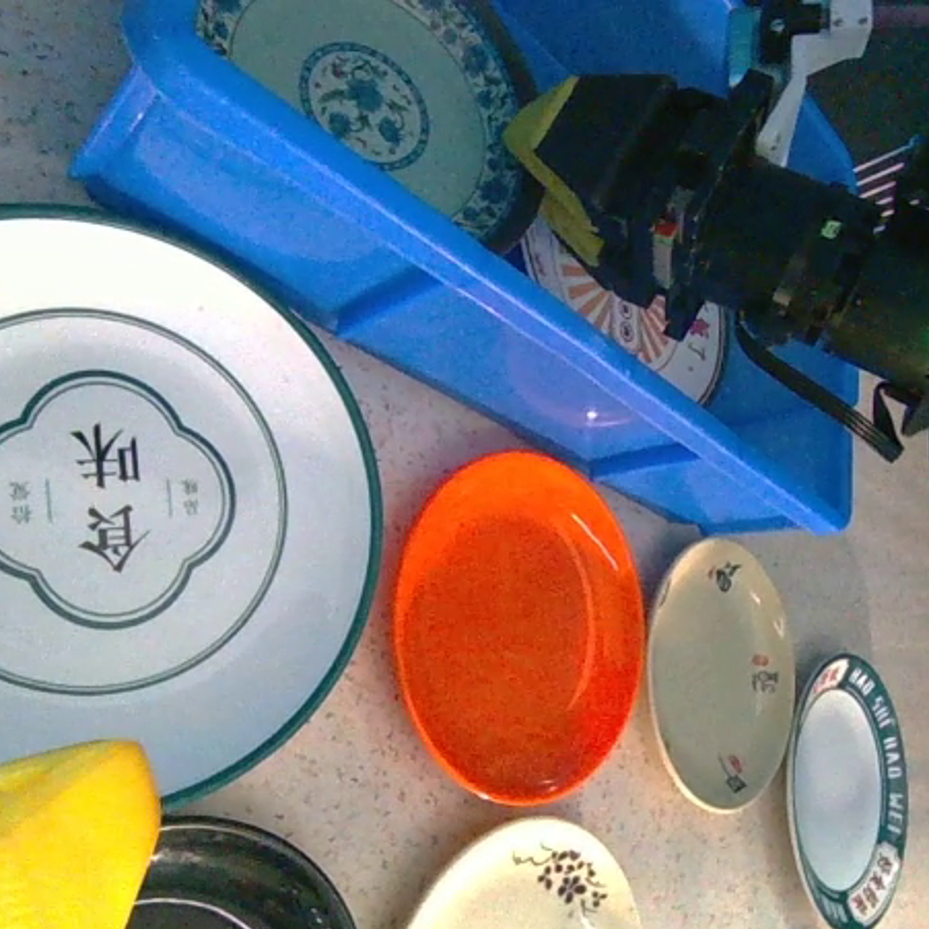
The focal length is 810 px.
Question: To grab the orange-red plate @ (518, 623), do I steer left or right?
[a] right
[b] left
Answer: b

Question: Figure out if the end effector must move up or down in its own image frame to point at the blue plastic bin @ (196, 149).
[a] up
[b] down
Answer: a

Question: What depth would a depth sensor at the camera report for the orange-red plate @ (518, 623)?
[a] 150.1in
[b] 14.3in
[c] 68.5in
[d] 31.3in
Answer: b

Question: Advance the TCP 3in along its approach direction: would it remain short of the blue plastic bin @ (196, 149)?
[a] No
[b] Yes
Answer: b

